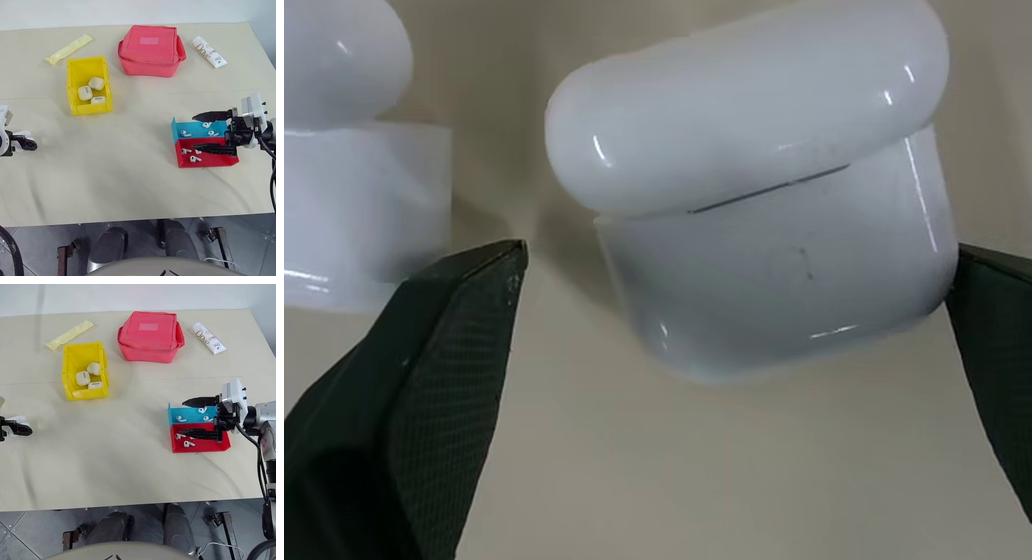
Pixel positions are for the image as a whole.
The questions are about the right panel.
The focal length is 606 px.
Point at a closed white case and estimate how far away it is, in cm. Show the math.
Location: (760, 180)
Edge pixels: (601, 241), (933, 137)
Apparent span = sqrt((933 - 601)^2 + (241 - 137)^2) = 348 px
True span: about 5.1 cm
Depth = focal length * true span / apparent span = 606 * 5.1 / 348 = 8.9 cm
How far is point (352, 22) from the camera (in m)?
0.076
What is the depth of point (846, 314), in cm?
8.6
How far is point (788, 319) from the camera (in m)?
0.085
